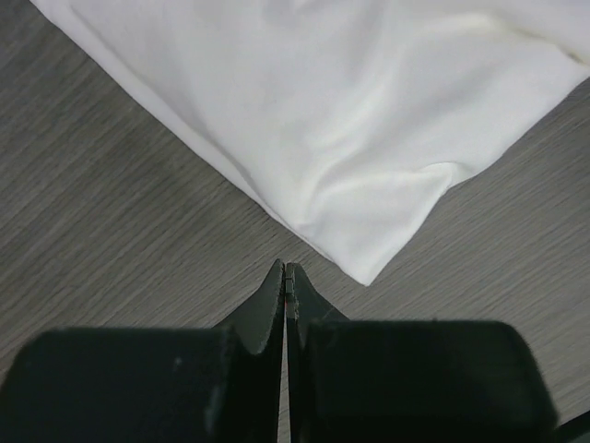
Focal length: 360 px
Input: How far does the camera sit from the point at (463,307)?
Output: 8.3in from the camera.
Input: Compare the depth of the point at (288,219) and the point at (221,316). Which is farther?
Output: Probably the point at (221,316).
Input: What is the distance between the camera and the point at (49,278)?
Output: Roughly 7.3in from the viewpoint.
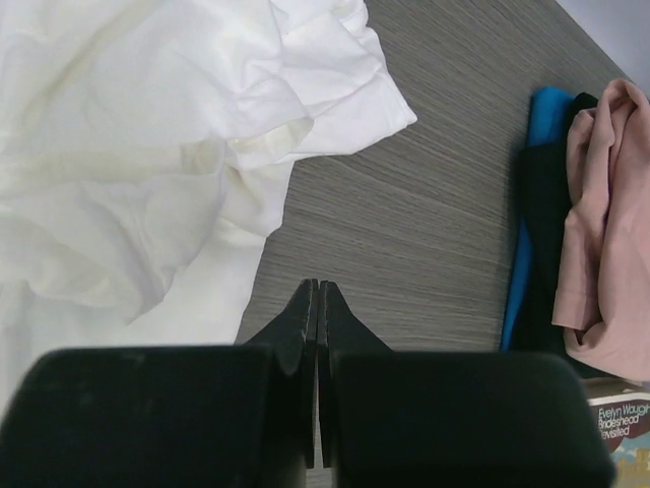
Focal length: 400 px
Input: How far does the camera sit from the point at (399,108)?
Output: 8.5in from the camera.
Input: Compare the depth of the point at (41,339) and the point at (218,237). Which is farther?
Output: Probably the point at (218,237).
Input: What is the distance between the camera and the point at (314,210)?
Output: Roughly 8.9in from the viewpoint.
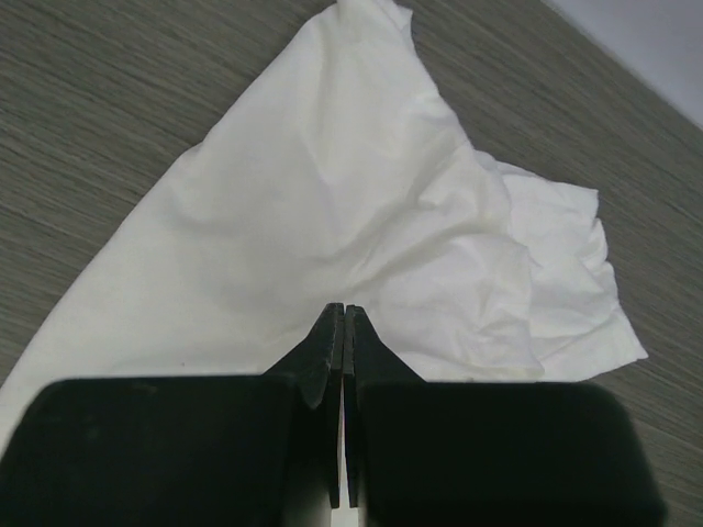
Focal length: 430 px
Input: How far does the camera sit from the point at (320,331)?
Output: 4.5in from the camera.
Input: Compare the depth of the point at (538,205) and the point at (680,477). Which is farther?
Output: Probably the point at (680,477).
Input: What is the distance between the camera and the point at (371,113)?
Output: Roughly 8.2in from the viewpoint.
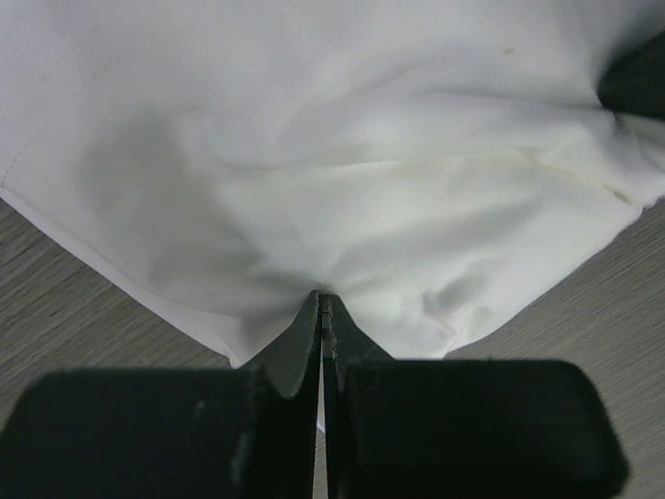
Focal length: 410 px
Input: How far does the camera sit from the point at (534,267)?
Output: 6.0in from the camera.
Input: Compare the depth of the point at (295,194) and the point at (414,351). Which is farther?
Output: Probably the point at (414,351).
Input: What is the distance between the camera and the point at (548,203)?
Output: Roughly 5.6in from the viewpoint.
